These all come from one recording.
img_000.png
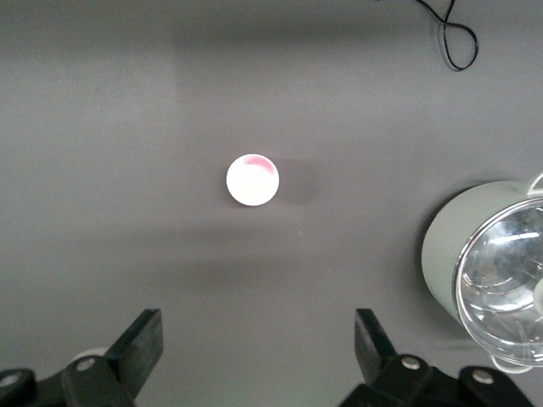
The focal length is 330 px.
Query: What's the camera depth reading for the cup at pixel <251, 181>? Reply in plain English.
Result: The cup at pixel <251, 181> sits about 556 mm away.
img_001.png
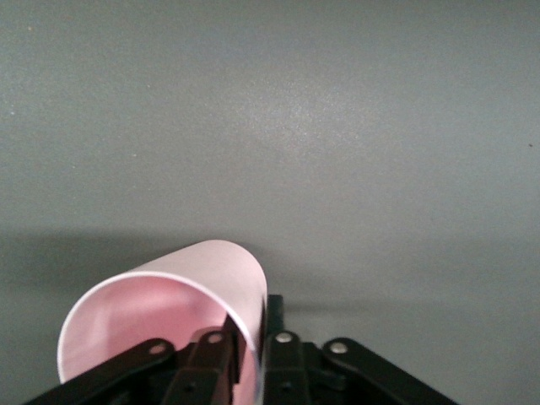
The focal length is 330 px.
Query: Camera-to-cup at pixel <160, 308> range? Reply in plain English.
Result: About 179 mm from the camera.
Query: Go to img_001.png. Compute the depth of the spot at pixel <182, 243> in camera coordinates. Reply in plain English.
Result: 200 mm.
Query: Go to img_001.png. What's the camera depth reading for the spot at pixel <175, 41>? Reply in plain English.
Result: About 193 mm.
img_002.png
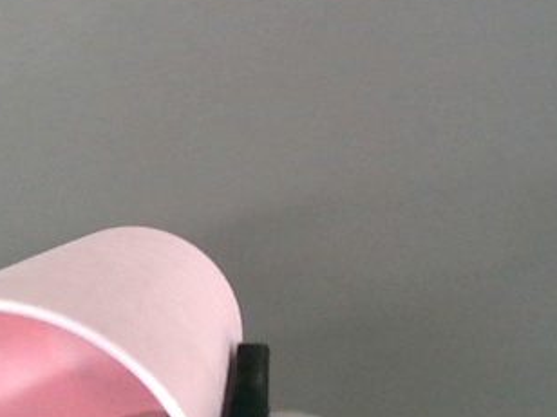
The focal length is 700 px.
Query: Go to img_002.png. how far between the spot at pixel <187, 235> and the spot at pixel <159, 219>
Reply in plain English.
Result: roughly 27 mm
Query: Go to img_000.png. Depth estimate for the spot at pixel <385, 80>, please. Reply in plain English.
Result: 525 mm from the camera.
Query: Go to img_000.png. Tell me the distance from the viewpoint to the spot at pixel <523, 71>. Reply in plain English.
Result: Looks like 514 mm.
